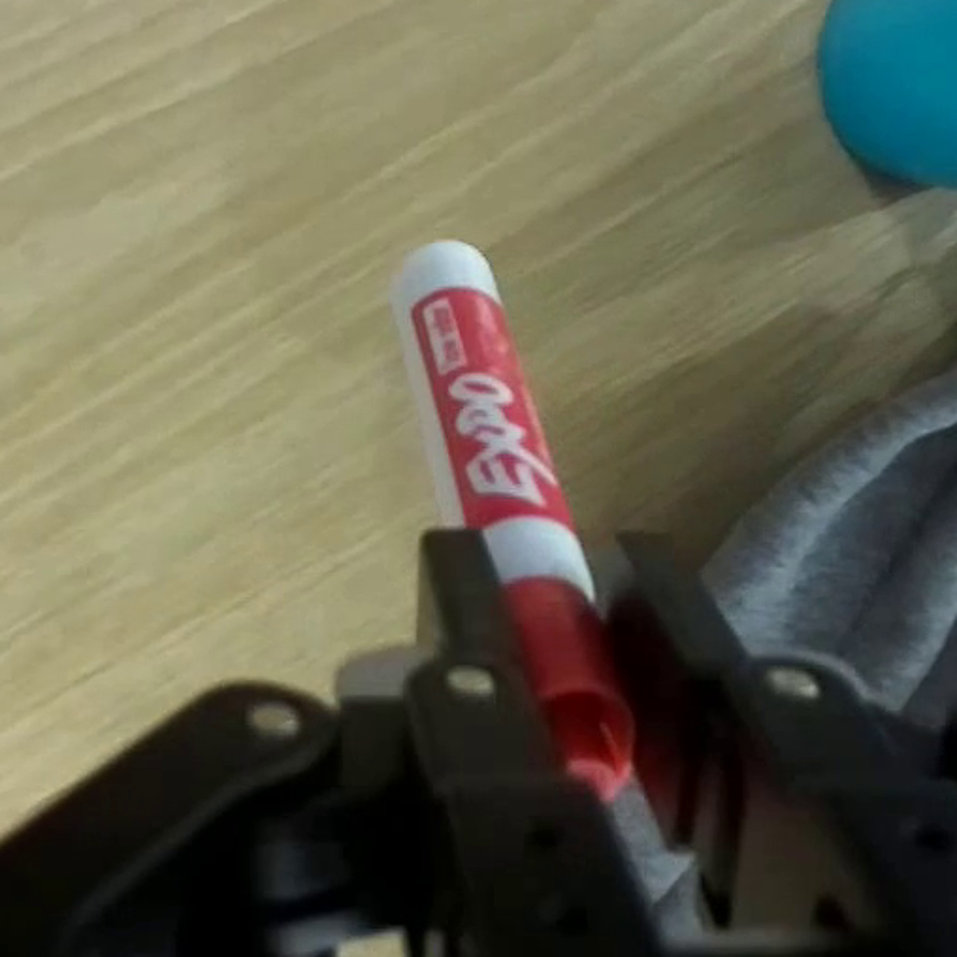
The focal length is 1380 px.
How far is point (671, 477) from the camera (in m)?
0.35
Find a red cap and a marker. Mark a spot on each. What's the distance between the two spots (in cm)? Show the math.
Red cap: pixel (562, 650), depth ≈ 15.3 cm
Marker: pixel (496, 494), depth ≈ 17.8 cm
Difference in the image plane ≈ 1.7 cm
Depth difference = 17.8 − 15.3 = 2.5 cm
Straight-line distance = √(difference in the image plane² + depth difference²) = √(1.7² + 2.5²) = 3.0 cm
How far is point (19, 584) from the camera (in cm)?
32.1
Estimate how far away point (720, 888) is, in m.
0.13
